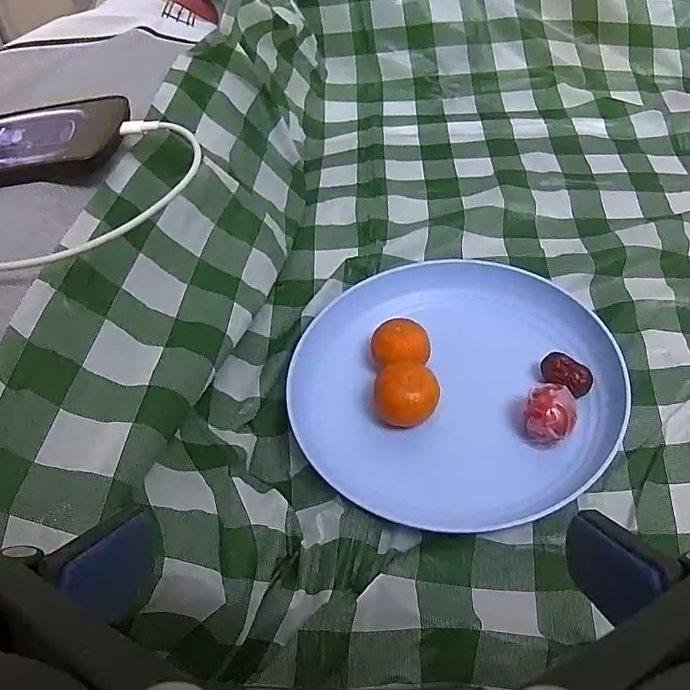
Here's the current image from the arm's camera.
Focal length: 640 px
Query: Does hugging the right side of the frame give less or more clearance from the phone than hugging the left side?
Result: More
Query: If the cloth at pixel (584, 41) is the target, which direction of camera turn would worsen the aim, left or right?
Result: Left
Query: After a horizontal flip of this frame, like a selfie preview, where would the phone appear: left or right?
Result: Right
